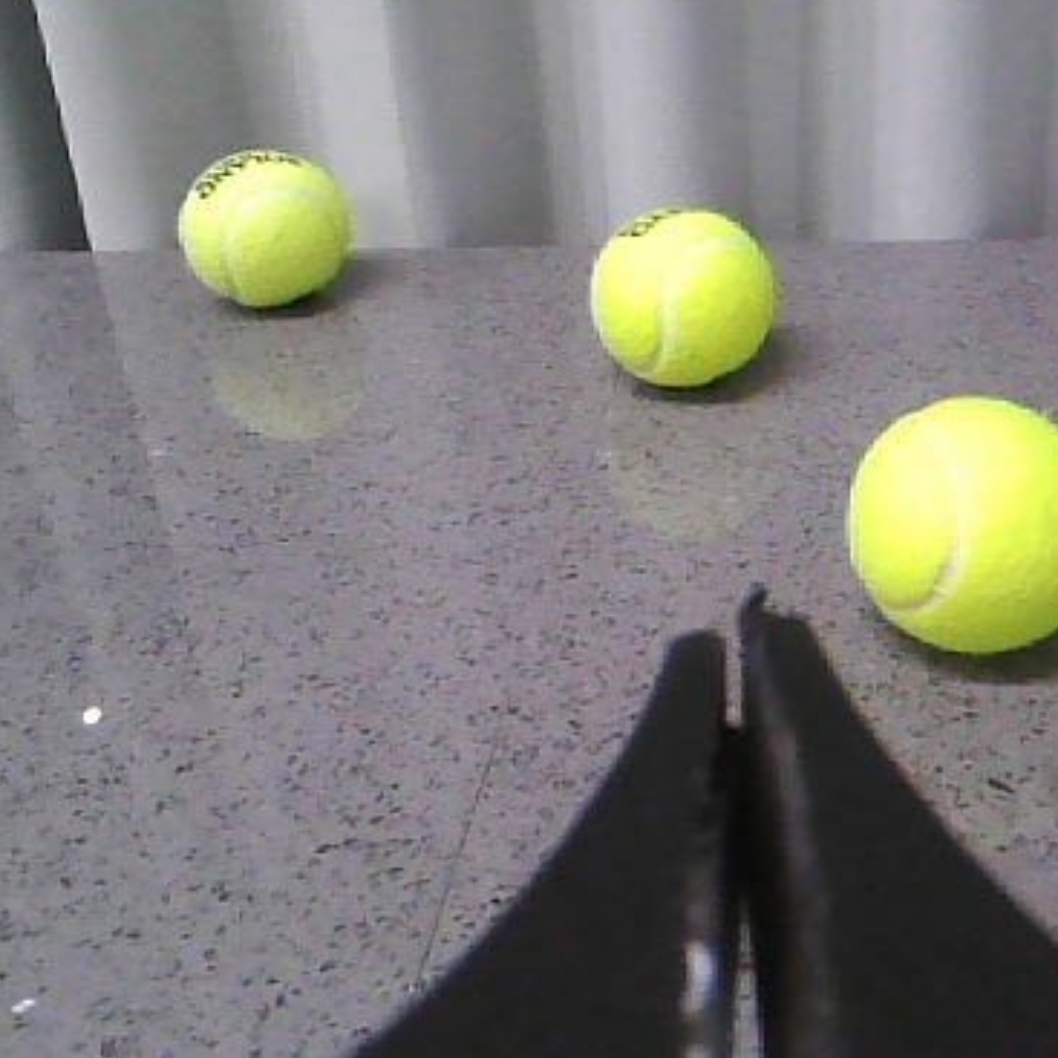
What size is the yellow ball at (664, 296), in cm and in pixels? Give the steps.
Physical size ~ 6.8 cm
Edge pixels: (592, 296), (776, 296)
Size in the image = 776 - 592 = 184 px
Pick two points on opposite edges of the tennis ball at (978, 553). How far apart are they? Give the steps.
Physical size ~ 6.5 cm
Edge pixels: (978, 399), (978, 652)
Size in the image = 652 - 399 = 253 px
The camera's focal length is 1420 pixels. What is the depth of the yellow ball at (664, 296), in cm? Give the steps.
Depth = focal length * physical size / size in the image = 1420 * 6.8 / 184 = 52.5 cm
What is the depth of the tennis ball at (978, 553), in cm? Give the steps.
Depth = focal length * physical size / size in the image = 1420 * 6.5 / 253 = 36.5 cm
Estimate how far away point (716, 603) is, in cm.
40.8
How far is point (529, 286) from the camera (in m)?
0.646
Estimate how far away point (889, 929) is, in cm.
7.2
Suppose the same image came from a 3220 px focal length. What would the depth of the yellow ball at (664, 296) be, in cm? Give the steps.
Depth = focal length * physical size / size in the image = 3220 * 6.8 / 184 = 119.0 cm
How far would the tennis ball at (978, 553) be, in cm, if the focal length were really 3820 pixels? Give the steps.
Depth = focal length * physical size / size in the image = 3820 * 6.5 / 253 = 98.1 cm
